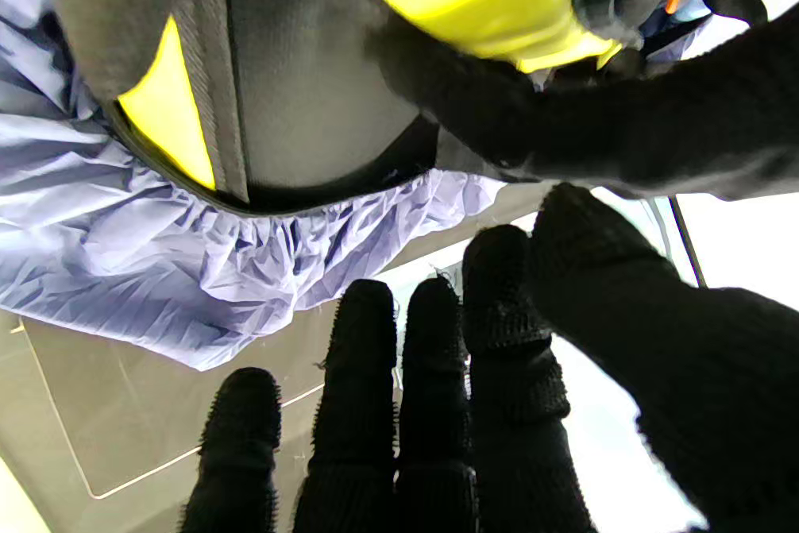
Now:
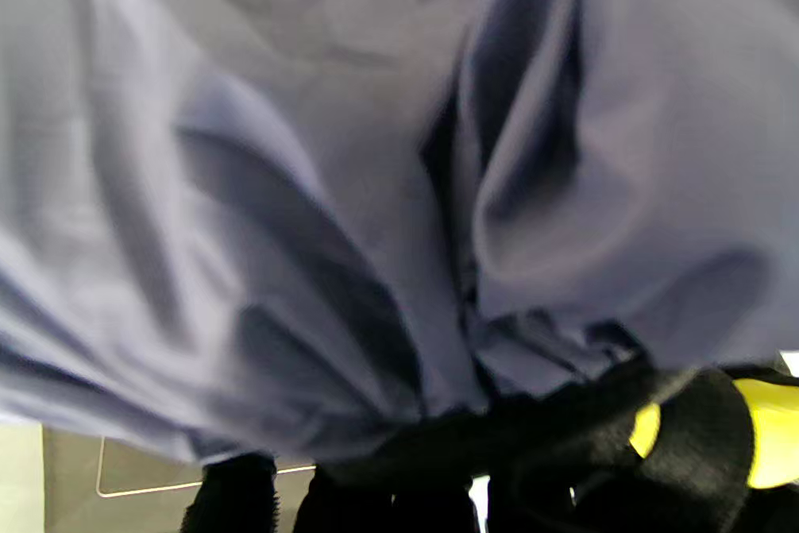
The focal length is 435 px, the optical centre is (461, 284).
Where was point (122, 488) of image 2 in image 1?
[113, 483]
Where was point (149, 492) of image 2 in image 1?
[142, 479]
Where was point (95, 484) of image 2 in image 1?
[87, 490]
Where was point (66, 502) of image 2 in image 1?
[67, 516]
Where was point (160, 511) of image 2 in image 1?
[161, 491]
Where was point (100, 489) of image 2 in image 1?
[93, 493]
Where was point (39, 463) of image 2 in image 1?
[22, 495]
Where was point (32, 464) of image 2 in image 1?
[16, 497]
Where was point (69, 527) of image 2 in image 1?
out of view
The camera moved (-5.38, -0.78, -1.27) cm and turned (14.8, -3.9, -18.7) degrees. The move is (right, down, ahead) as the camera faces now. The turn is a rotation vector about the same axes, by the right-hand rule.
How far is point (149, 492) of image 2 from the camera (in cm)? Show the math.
Match in image 1: (142, 479)
Lens distortion: small
With the camera's turn undone = (142, 479) rotated by (-14.8, 3.9, 18.7) degrees = (83, 491)
Shift in x = 83 - 149 = -66 px
Pixels from centre = 83 - 461 = -378 px
Depth = (focal length * move right - pixels from centre * move ahead) / shift = (435 * (-5.38) - (-378) * (-1.27)) / (-66) = (-2340.3 - 480.06) / (-66) = -2820.36 / (-66) = 42.7 cm
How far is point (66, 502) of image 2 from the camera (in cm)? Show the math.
Match in image 1: (67, 516)
Lens distortion: too large to triangulate
Estimated depth ~ 39.3 cm
